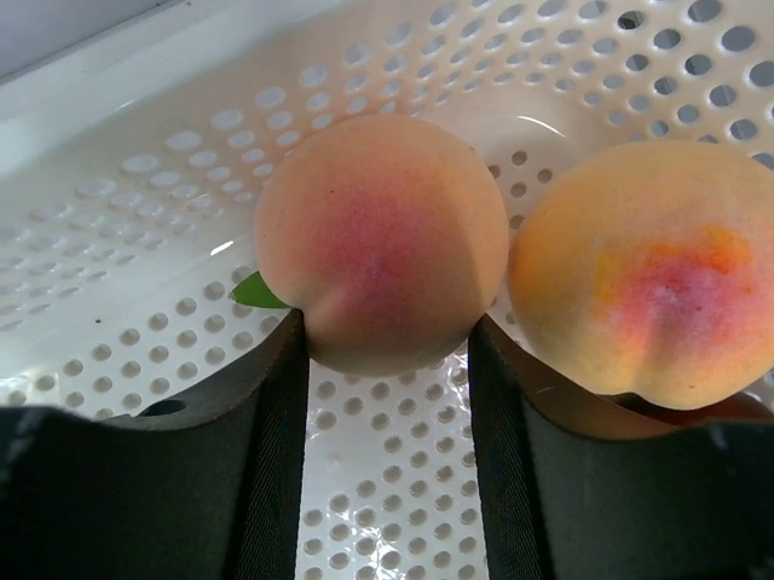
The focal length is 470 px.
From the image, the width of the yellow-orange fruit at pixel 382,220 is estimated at 66 mm.
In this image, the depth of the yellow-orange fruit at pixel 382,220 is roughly 118 mm.
